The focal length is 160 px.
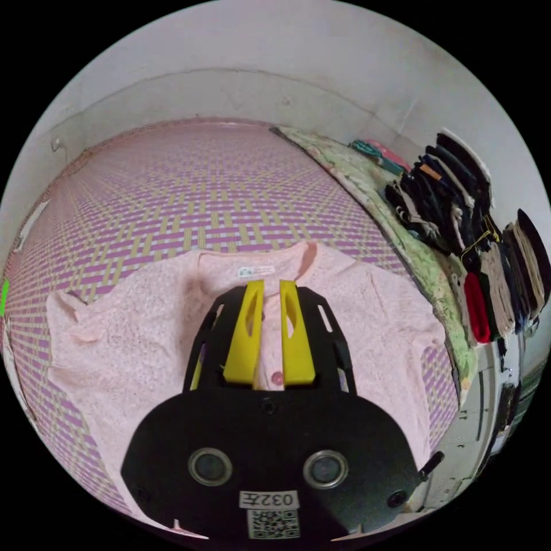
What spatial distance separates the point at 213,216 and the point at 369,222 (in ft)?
1.399

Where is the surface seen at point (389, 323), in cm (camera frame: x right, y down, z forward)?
(20.1, 7.7, 24.5)

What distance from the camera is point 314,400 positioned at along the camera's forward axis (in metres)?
0.047

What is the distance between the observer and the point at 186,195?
29.1 centimetres

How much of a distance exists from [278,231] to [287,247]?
0.042 m

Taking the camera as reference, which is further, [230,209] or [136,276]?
[230,209]

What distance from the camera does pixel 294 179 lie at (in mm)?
435

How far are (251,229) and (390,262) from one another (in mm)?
334

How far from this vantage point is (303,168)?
51.4cm

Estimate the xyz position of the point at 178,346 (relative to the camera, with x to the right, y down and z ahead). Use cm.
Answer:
(-11.4, 7.5, 15.5)

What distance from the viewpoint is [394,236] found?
15.10 inches

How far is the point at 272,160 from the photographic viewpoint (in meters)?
0.491

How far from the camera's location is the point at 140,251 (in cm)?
20.1

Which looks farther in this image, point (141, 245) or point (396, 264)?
point (396, 264)

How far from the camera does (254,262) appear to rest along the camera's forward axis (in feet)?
0.786

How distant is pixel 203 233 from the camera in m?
0.246

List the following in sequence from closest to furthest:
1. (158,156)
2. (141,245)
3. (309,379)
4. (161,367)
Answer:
(309,379)
(161,367)
(141,245)
(158,156)

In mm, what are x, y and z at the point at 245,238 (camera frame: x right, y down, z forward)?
(-55, -71, 260)

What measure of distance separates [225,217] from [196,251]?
0.092 meters

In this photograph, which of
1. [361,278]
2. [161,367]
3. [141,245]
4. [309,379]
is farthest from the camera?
[361,278]

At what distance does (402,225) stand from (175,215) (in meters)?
0.615

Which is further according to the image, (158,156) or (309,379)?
(158,156)

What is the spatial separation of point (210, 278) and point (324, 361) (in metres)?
0.186
